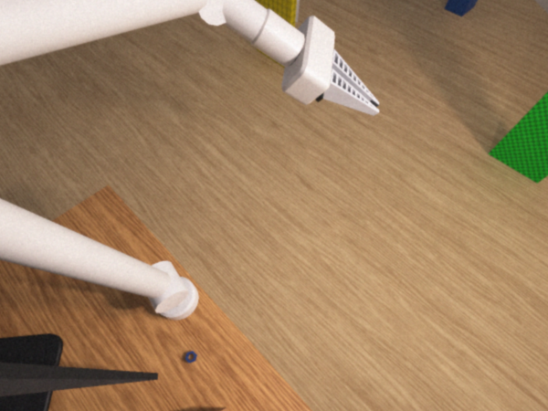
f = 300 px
Question: What distance separates point (x=12, y=70) from the camera?
Answer: 1.86 metres

Question: What distance separates point (x=203, y=279) from the camera?
Answer: 1.22 metres

Question: What distance separates point (x=164, y=180) from the camera?
Answer: 1.47 metres

